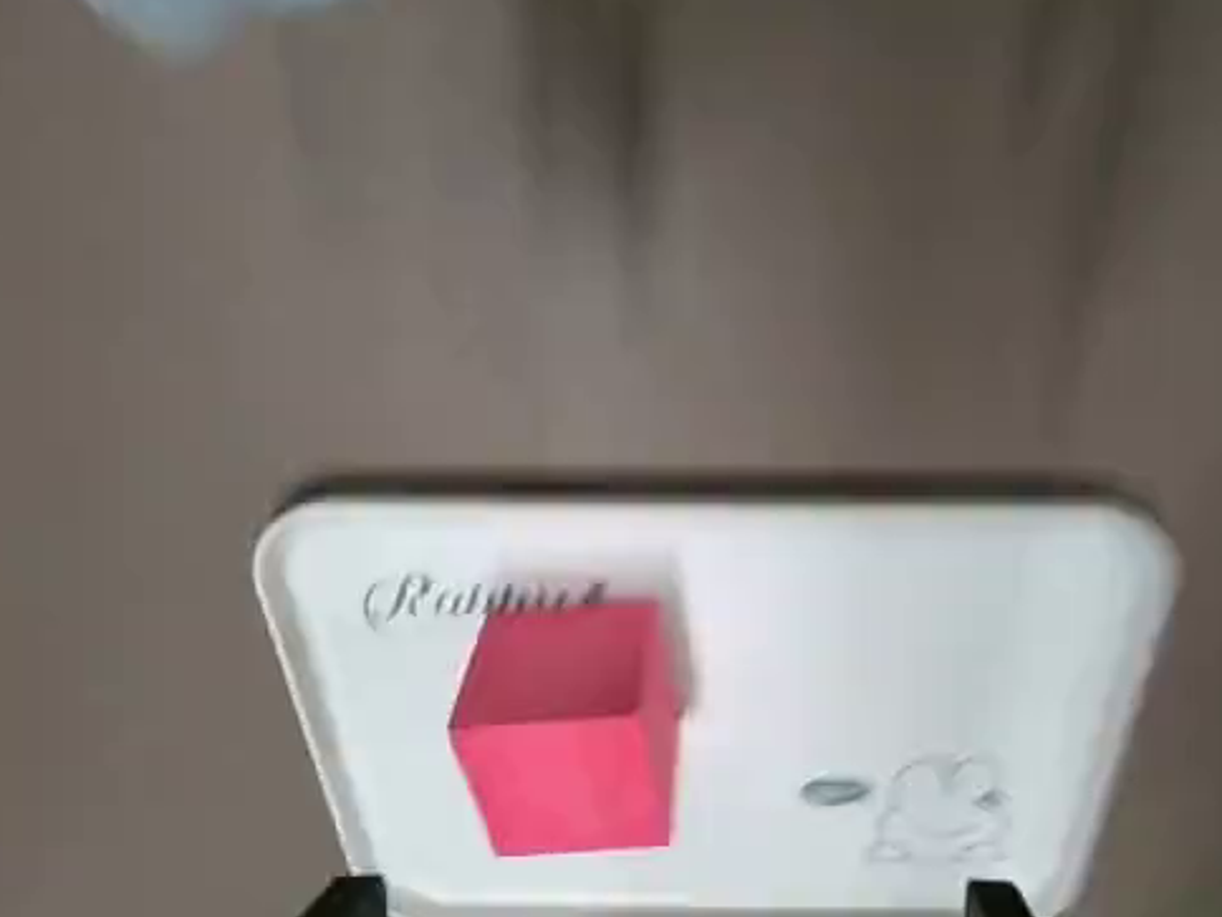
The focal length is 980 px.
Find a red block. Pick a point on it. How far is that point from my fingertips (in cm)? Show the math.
Where the fingertips would meet: pixel (682, 895), depth ~ 15.6 cm
Red block: pixel (564, 726), depth ~ 30.0 cm
Forward = object depth - fingertip depth = 30.0 - 15.6 = 14.4 cm
Right of the fingertips ~ -4.4 cm
Down from the fingertips ~ -0.5 cm
Total distance = sqrt(forward**2 + right**2 + down**2) = sqrt(14.4**2 + (-4.4)**2 + (-0.5)**2) = 15.1 cm
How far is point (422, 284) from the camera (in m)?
0.285
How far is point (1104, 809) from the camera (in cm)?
40.2
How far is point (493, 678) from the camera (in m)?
0.320
